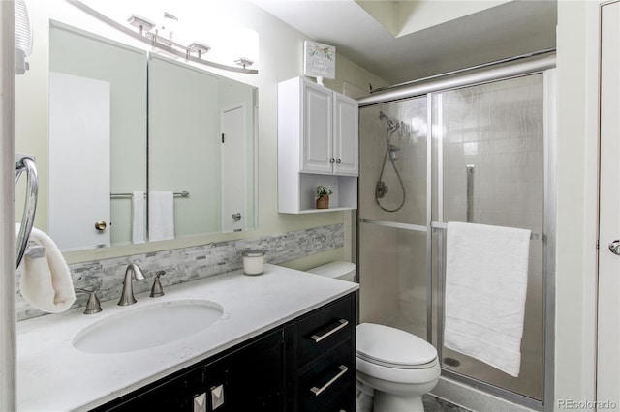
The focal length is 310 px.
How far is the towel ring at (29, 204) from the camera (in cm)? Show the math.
Opposite edges: (19, 155), (18, 267)
True span ≈ 20.0 cm
Span in pixels = sqrt((19 - 18)^2 + (267 - 155)^2) = 112 px
Distance from the camera = focal length * true span / span in pixels = 310 * 20.0 / 112 = 55.4 cm
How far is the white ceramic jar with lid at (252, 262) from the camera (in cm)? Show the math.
Opposite edges: (253, 248), (253, 275)
True span ≈ 13.2 cm
Span in pixels = 275 - 248 = 27 px
Distance from the camera = focal length * true span / span in pixels = 310 * 13.2 / 27 = 151.6 cm
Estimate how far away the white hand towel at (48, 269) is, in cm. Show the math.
Opposite edges: (33, 227), (52, 313)
True span ≈ 18.3 cm
Span in pixels = sqrt((52 - 33)^2 + (313 - 227)^2) = 88 px
Distance from the camera = focal length * true span / span in pixels = 310 * 18.3 / 88 = 64.5 cm
